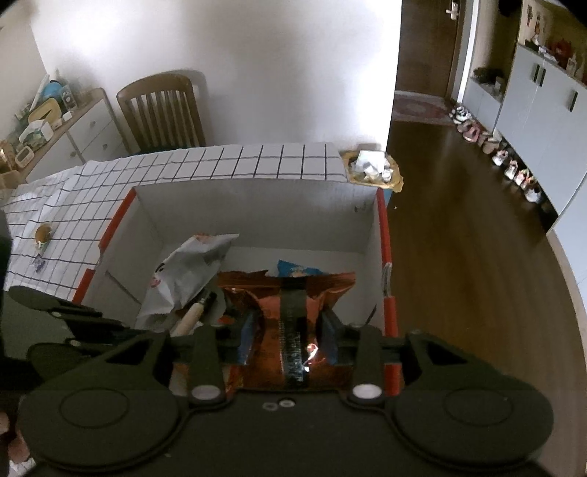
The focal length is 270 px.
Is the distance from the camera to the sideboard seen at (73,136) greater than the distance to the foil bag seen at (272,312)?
Yes.

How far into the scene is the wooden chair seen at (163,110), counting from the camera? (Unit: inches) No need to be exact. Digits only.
40

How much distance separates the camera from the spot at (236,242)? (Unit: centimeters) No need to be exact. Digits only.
34

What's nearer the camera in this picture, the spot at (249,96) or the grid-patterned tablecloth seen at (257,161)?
grid-patterned tablecloth seen at (257,161)

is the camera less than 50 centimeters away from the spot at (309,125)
No.

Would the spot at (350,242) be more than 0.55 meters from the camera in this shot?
No.

